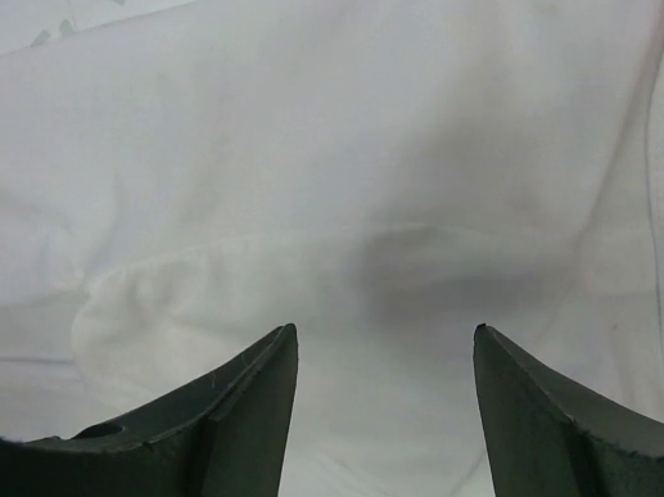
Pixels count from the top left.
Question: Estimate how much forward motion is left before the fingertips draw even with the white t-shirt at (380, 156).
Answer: It's 6.8 cm.

